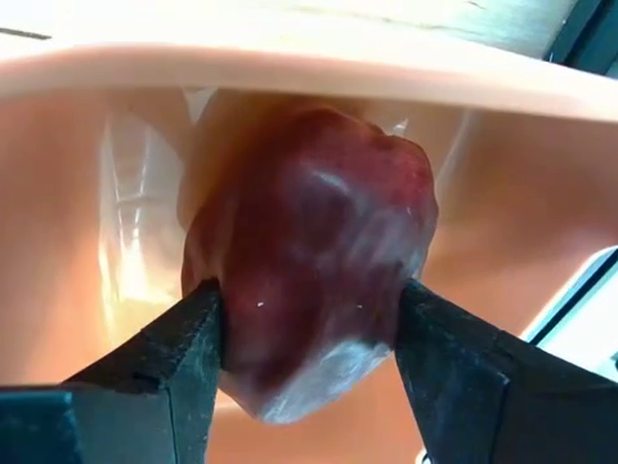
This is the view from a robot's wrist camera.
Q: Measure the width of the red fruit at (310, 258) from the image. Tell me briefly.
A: For the red fruit at (310, 258), the width is 5.7 centimeters.
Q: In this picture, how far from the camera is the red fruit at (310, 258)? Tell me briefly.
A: The distance from the camera to the red fruit at (310, 258) is 9.0 centimeters.
